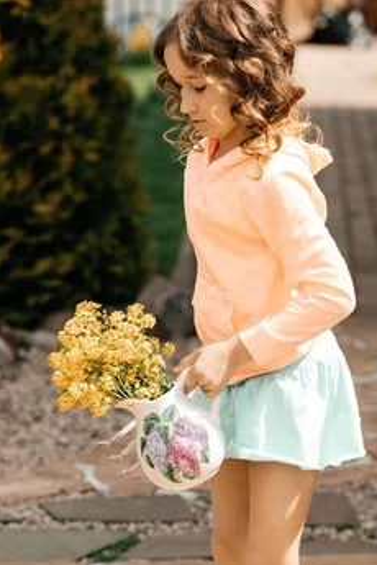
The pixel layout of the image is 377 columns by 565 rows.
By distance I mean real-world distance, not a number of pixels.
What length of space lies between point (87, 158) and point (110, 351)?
4057mm

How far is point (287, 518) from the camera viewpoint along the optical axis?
3.04 m

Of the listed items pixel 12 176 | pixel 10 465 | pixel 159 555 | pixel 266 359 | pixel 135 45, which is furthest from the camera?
pixel 135 45

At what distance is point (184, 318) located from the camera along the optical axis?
22.6 feet

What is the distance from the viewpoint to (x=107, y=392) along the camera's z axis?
2.98 m

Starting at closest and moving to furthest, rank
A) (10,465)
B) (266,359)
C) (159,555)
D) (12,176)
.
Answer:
(266,359)
(159,555)
(10,465)
(12,176)

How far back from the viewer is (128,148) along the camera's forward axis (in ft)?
23.9

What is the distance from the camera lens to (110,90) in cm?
725

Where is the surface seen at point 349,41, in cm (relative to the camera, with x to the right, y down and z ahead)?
(204, -305, 1953)

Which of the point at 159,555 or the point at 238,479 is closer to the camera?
the point at 238,479

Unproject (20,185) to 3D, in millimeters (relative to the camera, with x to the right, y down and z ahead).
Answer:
(-743, -428, 6744)

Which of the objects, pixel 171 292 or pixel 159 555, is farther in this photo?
pixel 171 292

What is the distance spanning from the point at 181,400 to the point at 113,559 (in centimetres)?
179

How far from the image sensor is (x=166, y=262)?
27.6 feet

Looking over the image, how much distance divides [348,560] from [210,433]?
1796 millimetres

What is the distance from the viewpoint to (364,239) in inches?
362

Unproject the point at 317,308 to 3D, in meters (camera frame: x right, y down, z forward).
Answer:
(0.24, 0.05, 2.88)

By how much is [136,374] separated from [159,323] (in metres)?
3.84

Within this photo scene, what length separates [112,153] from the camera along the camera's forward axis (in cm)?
718

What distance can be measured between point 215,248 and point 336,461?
1.61ft

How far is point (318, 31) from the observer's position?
65.2 feet

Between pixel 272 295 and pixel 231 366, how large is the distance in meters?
0.19

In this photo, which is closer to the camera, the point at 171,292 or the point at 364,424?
the point at 364,424
